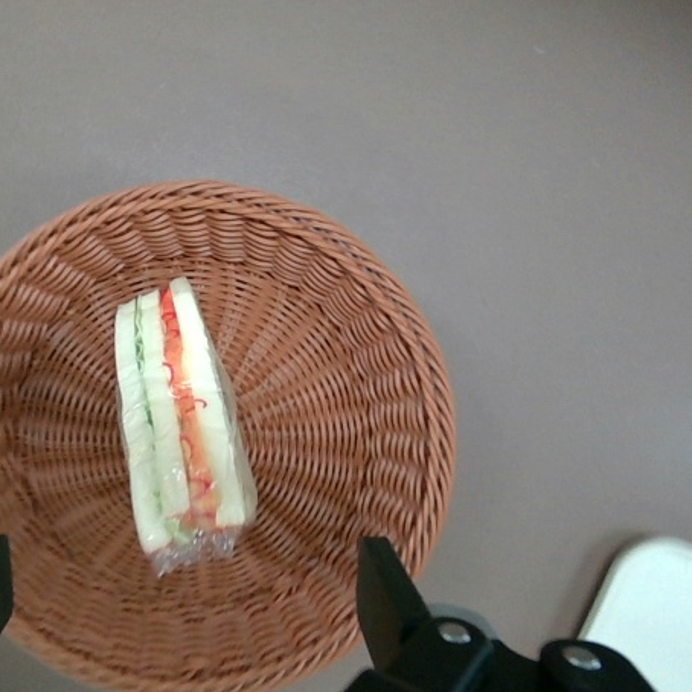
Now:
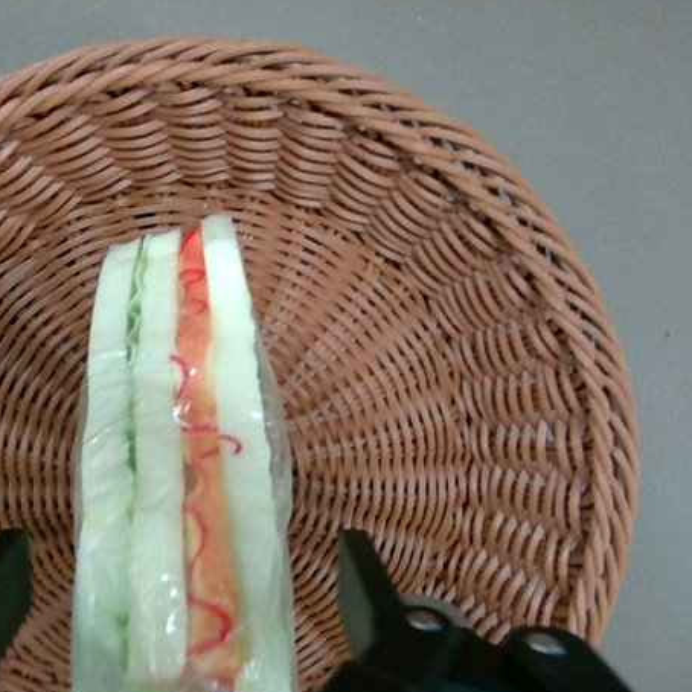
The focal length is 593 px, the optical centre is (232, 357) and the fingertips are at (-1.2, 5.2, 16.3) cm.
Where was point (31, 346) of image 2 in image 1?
[77, 375]
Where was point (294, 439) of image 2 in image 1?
[249, 406]
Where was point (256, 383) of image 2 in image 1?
[210, 369]
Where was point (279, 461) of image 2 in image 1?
[230, 409]
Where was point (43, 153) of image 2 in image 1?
[71, 259]
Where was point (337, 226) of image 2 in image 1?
[255, 270]
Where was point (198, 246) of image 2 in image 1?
[170, 298]
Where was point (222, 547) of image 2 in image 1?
[201, 451]
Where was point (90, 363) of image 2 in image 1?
[118, 375]
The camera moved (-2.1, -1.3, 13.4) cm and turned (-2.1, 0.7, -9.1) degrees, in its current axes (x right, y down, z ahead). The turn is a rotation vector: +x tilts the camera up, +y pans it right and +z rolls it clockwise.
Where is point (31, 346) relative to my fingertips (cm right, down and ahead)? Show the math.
Same point in image 1: (77, 375)
Lens distortion: small
Without the rotation = (77, 375) rotated by (2.1, -0.7, 9.1) degrees = (70, 328)
Shift in x = 70 − 31 = 39 px
Pixels from centre = 70 − 232 = -162 px
Depth = (focal length × move right − pixels from centre × move ahead) / shift = (593 × (-2.1) − (-162) × 13.4) / 39 = (-1245.3 − (-2170.8)) / 39 = 925.5 / 39 = 23.7 cm
Right of the camera = (x − centre x) × depth / focal length = (31 − 232) × 23.7 / 593 = -8.0 cm
Down from the camera = (y − centre y) × depth / focal length = (346 − 357) × 23.7 / 593 = -0.4 cm
Offset = (right, down, depth) − fingertips = (-8.0, -0.4, 23.7) − (-1.2, 5.2, 16.3) = (-6.8, -5.6, 7.4) cm
Between the fingers? no
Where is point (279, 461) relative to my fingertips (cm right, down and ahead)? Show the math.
Same point in image 1: (230, 409)
Lens distortion: small
Without the rotation = (230, 409) rotated by (2.1, -0.7, 9.1) degrees = (216, 386)
Shift in y = 386 − 461 = -75 px
Pixels from centre = 386 − 357 = 29 px
Depth = (focal length × move down − pixels from centre × move ahead) / shift = (593 × (-1.3) − 29 × 13.4) / (-75) = (-770.9 − 388.6) / (-75) = -1159.5 / (-75) = 15.5 cm
Right of the camera = (x − centre x) × depth / focal length = (279 − 232) × 15.5 / 593 = 1.2 cm
Down from the camera = (y − centre y) × depth / focal length = (461 − 357) × 15.5 / 593 = 2.7 cm
Offset = (right, down, depth) − fingertips = (1.2, 2.7, 15.5) − (-1.2, 5.2, 16.3) = (2.4, -2.5, -0.8) cm
Between the fingers? no
